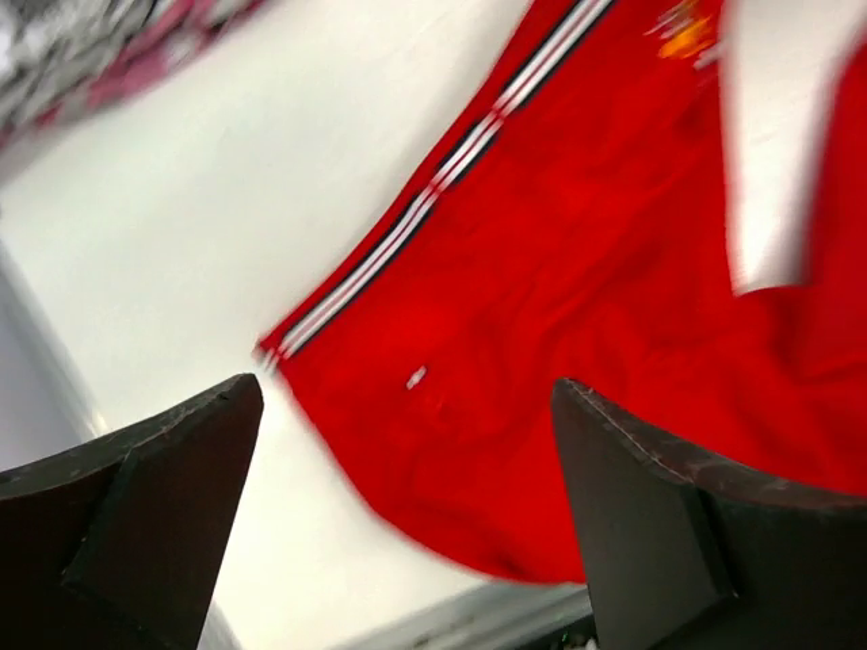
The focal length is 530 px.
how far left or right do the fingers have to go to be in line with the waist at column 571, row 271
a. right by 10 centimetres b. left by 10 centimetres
a

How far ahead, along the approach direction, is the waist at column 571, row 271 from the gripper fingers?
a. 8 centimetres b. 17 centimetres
b

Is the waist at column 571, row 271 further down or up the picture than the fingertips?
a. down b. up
b

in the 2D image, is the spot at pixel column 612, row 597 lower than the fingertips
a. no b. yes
b

